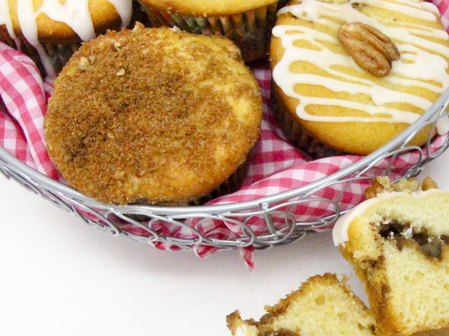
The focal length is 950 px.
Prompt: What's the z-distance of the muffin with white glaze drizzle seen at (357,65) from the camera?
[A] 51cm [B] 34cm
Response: B

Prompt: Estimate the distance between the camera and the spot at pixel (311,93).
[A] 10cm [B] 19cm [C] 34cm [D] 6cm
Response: C

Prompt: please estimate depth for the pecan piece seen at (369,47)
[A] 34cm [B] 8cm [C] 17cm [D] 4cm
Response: A

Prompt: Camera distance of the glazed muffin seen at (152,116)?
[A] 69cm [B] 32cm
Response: B

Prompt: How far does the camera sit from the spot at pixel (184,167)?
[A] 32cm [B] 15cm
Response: A

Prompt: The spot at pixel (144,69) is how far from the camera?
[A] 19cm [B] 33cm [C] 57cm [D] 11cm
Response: B

